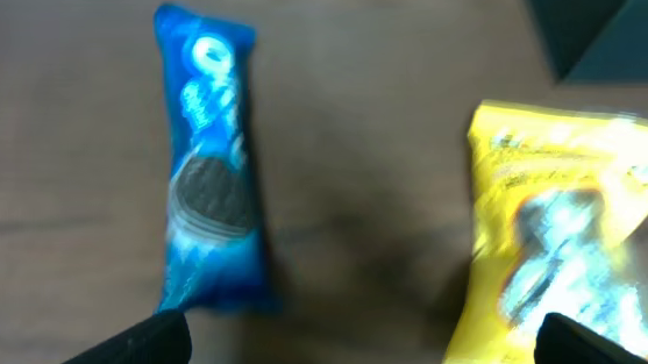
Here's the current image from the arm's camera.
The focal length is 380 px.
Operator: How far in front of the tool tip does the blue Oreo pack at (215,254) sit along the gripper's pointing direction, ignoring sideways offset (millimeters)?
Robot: About 64 millimeters along the axis.
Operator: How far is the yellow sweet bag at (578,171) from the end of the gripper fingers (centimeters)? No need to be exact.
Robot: 15 centimeters from the fingertips.
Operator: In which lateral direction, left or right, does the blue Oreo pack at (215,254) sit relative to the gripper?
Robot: The blue Oreo pack at (215,254)? left.
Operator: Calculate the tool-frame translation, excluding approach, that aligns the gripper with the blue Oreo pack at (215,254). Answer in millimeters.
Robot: The gripper should go 61 millimeters to the left and 21 millimeters down.
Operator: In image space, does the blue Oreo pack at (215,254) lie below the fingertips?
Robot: No.
